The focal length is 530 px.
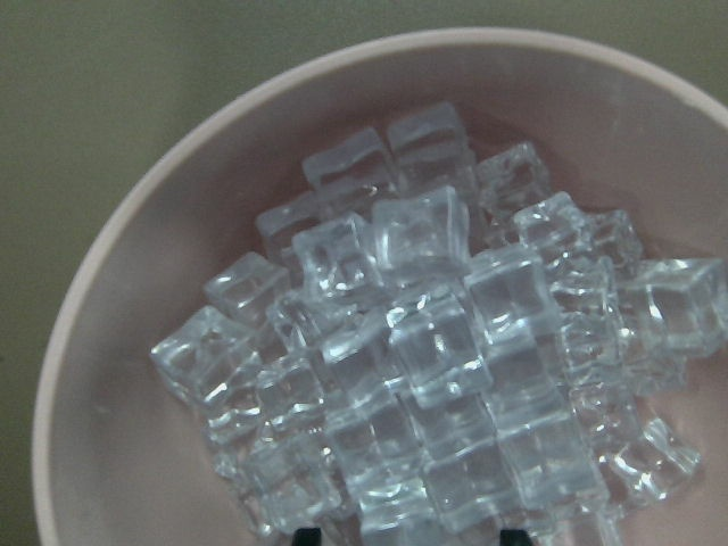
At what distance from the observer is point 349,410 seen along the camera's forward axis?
16.2 cm

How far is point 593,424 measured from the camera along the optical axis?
0.556 ft

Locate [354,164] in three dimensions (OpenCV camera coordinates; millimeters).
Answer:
(-3, -31, 152)

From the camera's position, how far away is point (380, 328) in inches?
6.10

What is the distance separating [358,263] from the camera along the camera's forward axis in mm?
149

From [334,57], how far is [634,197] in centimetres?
10.2

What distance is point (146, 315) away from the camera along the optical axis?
0.477 feet

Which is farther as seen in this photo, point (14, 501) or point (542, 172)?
point (14, 501)

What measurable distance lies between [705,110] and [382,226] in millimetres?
81

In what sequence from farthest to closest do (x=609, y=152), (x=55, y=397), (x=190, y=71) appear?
(x=190, y=71) > (x=609, y=152) > (x=55, y=397)

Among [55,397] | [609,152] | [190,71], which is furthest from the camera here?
[190,71]

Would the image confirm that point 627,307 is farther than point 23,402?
No

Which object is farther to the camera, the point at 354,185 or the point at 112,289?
the point at 354,185

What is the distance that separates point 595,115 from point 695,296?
0.06m

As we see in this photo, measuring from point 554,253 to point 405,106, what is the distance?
0.208 feet

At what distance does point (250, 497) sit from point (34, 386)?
109 millimetres

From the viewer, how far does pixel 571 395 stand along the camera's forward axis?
168 millimetres

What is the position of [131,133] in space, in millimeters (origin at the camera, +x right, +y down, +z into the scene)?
(-91, -53, 204)

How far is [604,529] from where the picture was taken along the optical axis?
0.17 metres

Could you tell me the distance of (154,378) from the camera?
15.8 cm

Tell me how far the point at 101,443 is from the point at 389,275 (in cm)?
8.8

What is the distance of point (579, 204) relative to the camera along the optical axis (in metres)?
0.17

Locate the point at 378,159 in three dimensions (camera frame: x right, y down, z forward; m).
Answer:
(0.004, -0.032, 0.152)
